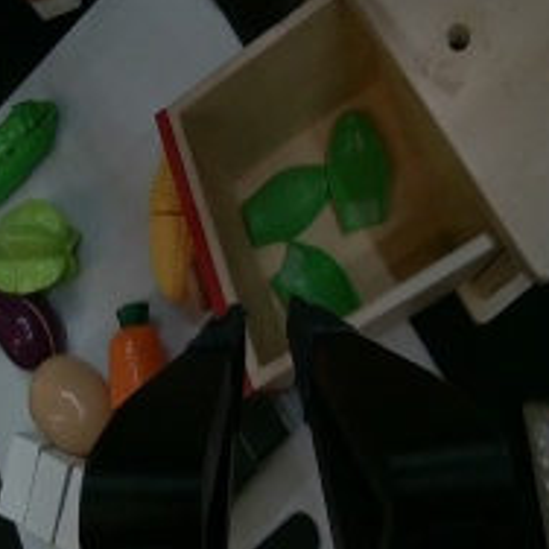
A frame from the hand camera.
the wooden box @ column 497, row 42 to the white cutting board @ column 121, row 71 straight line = 11 in.
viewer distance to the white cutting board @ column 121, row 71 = 14 in.
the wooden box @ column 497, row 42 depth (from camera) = 7 in.
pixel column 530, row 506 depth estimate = 10 in.
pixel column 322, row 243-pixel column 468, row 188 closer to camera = Pixel column 468, row 188.
